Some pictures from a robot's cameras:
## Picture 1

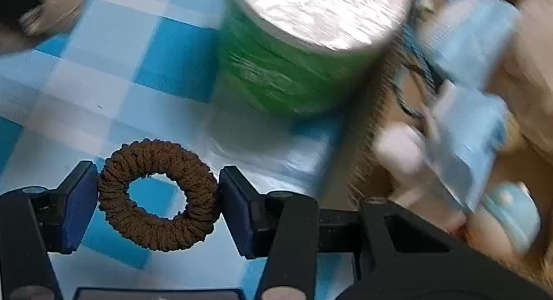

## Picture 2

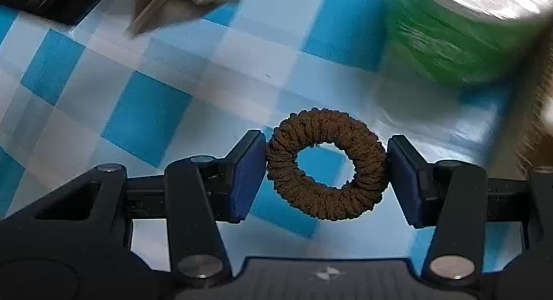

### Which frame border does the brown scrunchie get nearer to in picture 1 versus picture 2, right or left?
Left

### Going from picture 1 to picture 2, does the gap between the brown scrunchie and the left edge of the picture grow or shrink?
Grow

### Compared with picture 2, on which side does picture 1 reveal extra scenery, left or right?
Right

